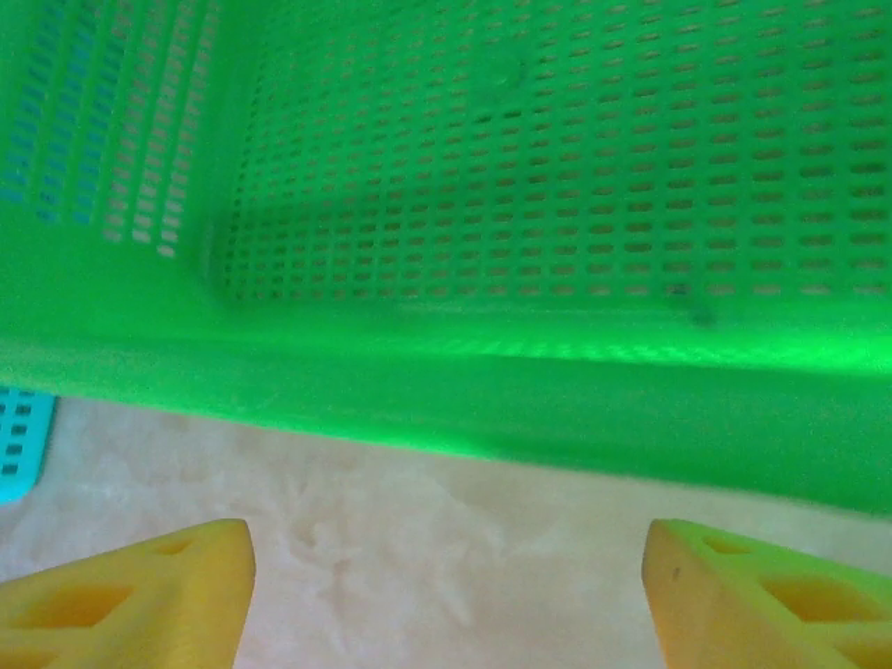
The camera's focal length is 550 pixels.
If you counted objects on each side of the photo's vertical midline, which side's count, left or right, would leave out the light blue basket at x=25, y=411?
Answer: right
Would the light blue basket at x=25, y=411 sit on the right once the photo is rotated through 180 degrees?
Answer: yes
